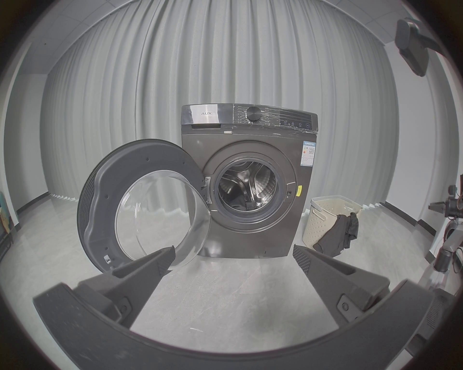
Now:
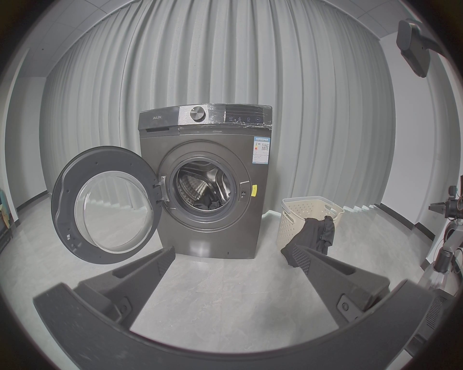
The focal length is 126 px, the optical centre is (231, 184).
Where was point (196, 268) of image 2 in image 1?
[234, 271]
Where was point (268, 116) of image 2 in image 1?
[314, 123]
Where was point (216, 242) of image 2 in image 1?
[254, 242]
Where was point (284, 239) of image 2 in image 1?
[313, 236]
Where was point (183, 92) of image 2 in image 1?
[207, 91]
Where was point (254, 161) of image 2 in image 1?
[302, 163]
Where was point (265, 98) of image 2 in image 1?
[289, 102]
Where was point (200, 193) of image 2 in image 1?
[231, 194]
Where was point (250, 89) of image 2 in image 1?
[275, 92]
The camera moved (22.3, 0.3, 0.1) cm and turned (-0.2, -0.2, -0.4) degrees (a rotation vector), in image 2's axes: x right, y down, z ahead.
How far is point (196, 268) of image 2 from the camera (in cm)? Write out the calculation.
In image 1: (234, 271)
Lens distortion: too large to triangulate
Depth by eye: about 64.6 cm
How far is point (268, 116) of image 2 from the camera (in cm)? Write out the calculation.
In image 1: (314, 123)
Lens distortion: too large to triangulate
Depth by eye: about 44.9 cm
